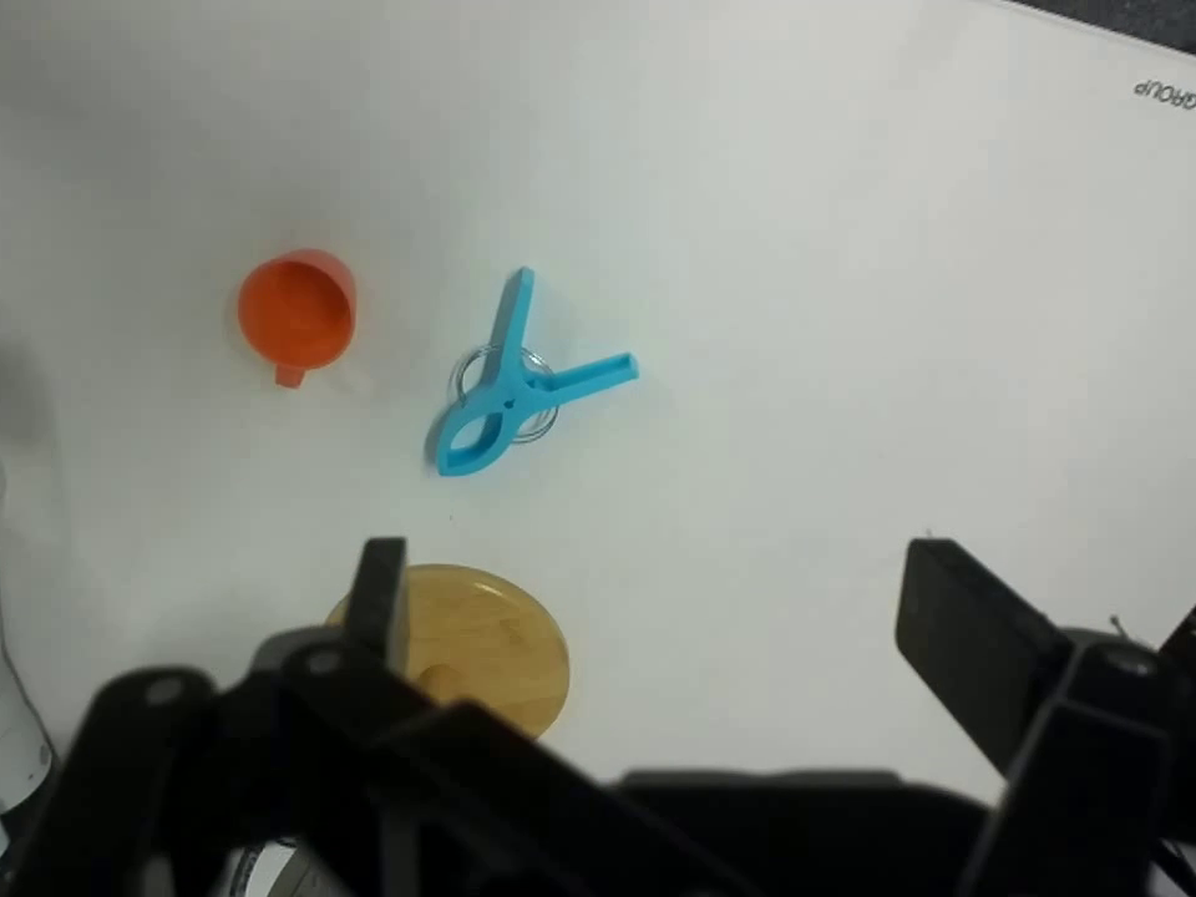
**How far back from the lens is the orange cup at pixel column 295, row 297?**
44.9cm or so.

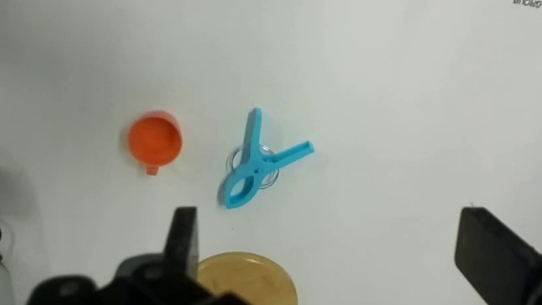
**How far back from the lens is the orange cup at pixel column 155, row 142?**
51.3cm or so.

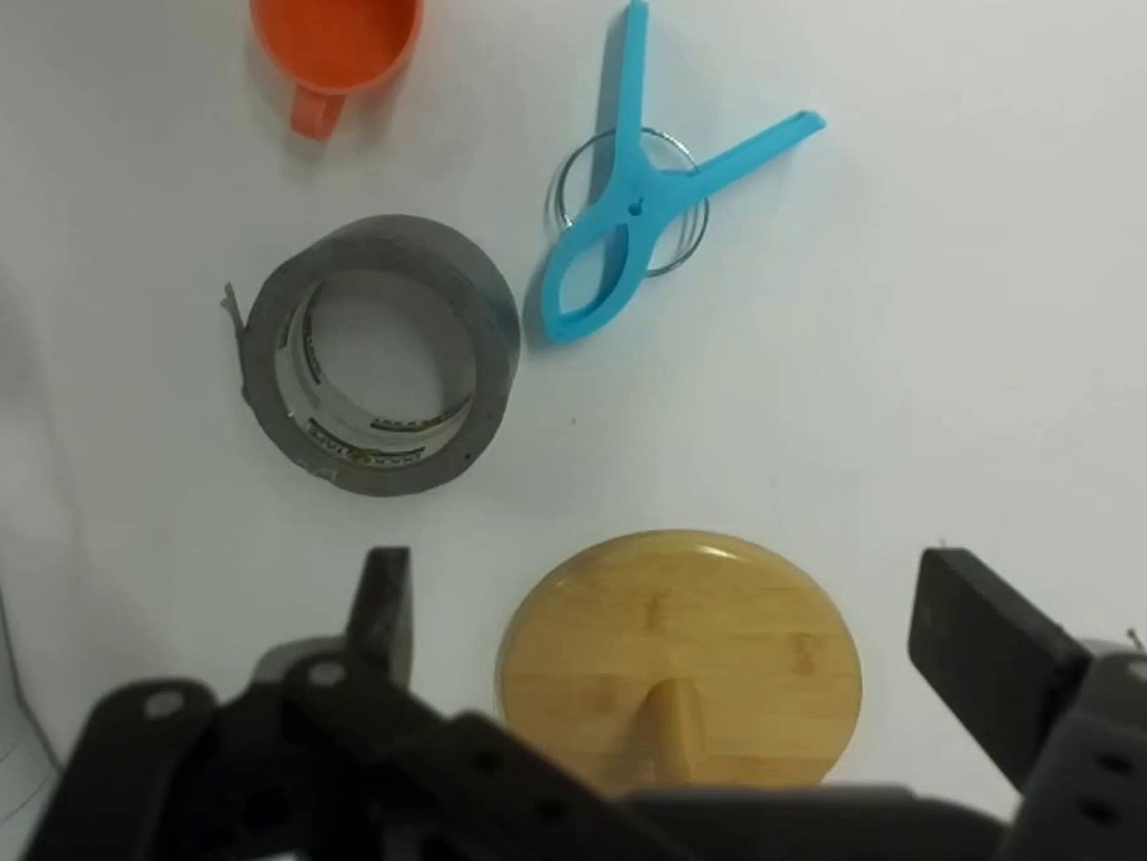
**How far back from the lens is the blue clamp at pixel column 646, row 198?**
33.4cm or so.

